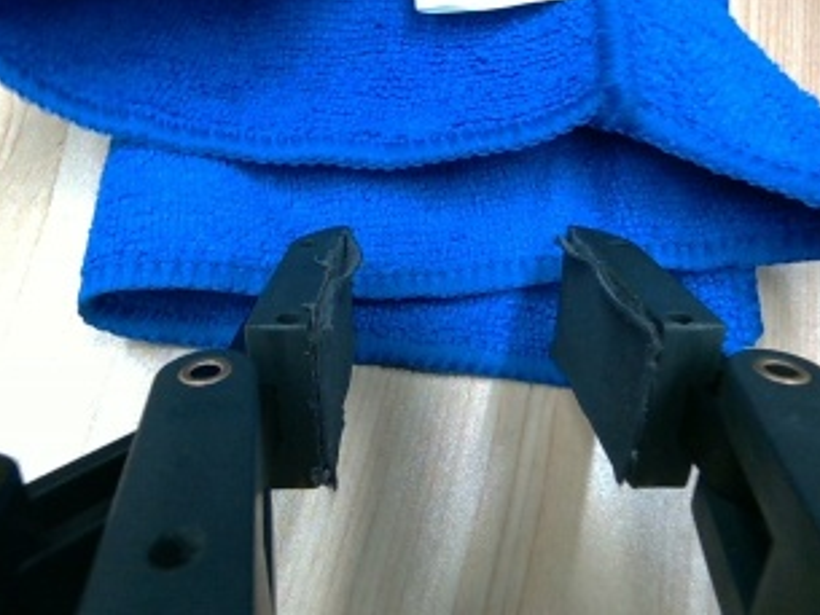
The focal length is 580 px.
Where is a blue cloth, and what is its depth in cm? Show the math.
Pixel: (307, 108)
Endpoints: (455, 17), (455, 369)
Span in the image = 369 - 17 = 352 px
Physical span ~ 6.2 cm
Distance from the camera = focal length * physical span / span in the image = 580 * 6.2 / 352 = 10.2 cm
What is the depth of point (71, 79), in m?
0.10
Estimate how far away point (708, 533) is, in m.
0.07
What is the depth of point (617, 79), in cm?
8.7
